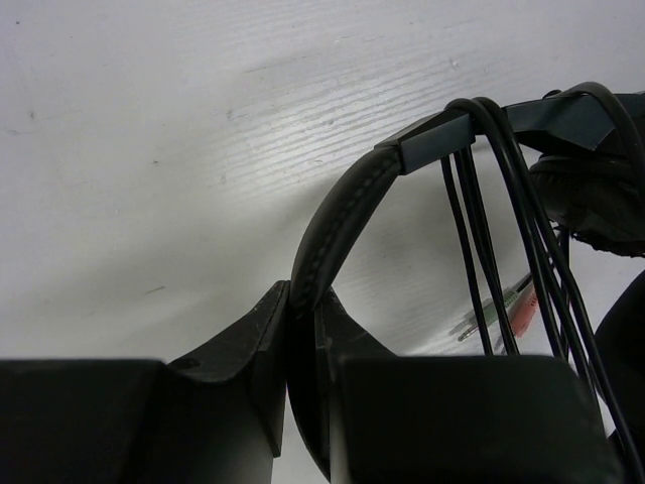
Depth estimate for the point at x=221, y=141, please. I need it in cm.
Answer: It's about 19.9 cm away.
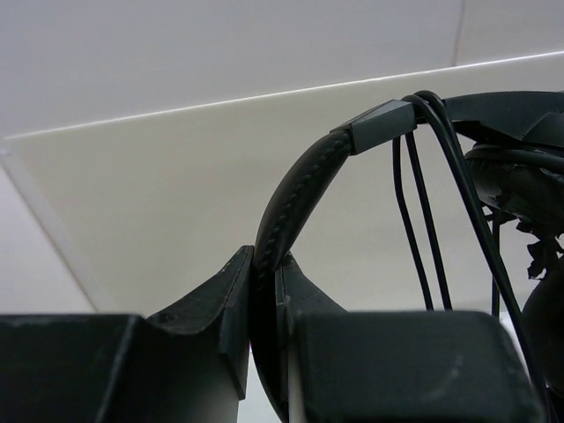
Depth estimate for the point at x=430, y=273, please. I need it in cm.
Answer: It's about 69.6 cm away.
